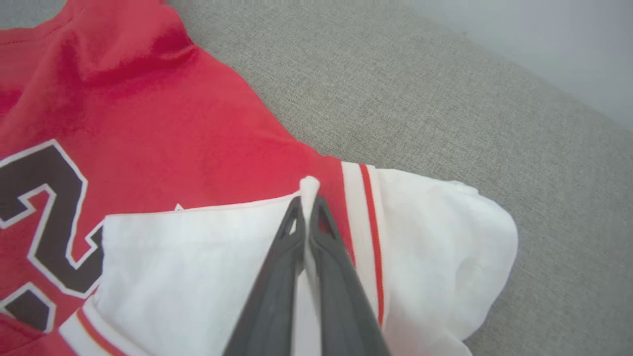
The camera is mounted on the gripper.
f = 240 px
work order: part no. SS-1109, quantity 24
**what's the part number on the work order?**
SS-1109

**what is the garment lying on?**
it's lying on a grey textured surface.

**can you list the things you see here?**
a red and white garment with a dark, white-edged design, a grey surface and a dark two-fingered gripper.

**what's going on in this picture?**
a dark gripper is pinching a bit of white cloth on a red and white garment that's lying on a grey textured surface.

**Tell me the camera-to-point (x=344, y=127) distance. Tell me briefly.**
150 millimeters or so.

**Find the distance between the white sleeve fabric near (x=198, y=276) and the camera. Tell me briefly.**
120 millimeters or so.

